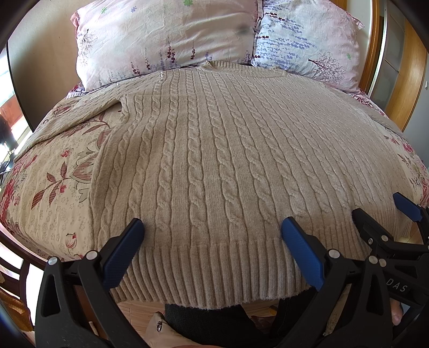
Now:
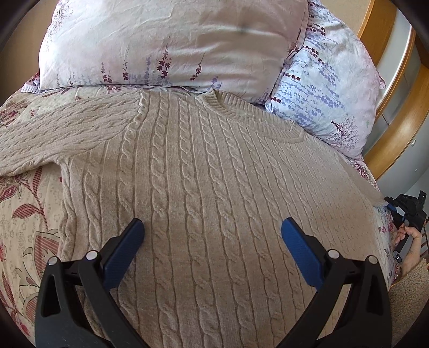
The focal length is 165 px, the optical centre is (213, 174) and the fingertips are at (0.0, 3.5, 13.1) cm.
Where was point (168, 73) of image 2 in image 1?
[175, 58]
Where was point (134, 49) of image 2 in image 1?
[149, 49]
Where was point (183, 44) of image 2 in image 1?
[178, 38]
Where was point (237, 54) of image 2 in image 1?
[215, 34]
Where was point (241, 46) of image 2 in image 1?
[215, 28]
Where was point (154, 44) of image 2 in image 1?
[161, 43]
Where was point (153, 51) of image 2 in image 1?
[161, 47]
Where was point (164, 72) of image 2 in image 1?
[172, 58]
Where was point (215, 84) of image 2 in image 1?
[208, 57]
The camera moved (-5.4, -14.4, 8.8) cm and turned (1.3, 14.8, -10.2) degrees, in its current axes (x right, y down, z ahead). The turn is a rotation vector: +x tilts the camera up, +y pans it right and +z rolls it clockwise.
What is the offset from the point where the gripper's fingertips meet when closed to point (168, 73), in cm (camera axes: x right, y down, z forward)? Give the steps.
Same point in image 1: (175, 58)
Lens distortion: too large to triangulate
Depth by eye ≈ 22.5 cm
Right of the camera ≈ -7.3 cm
Down from the camera ≈ -16.5 cm
Offset = (right, down, depth) - fingertips = (-7.3, -16.5, 22.5) - (0.0, 3.5, 13.1) = (-7.3, -20.0, 9.4) cm
Is that point where the fingertips would close? no
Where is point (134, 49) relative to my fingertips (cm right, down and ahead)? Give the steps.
Same point in image 1: (149, 49)
Lens distortion: too large to triangulate
Depth by eye ≈ 17.0 cm
Right of the camera ≈ -11.7 cm
Down from the camera ≈ -18.7 cm
Offset = (right, down, depth) - fingertips = (-11.7, -18.7, 17.0) - (0.0, 3.5, 13.1) = (-11.7, -22.2, 3.9) cm
Is that point where the fingertips would close? no
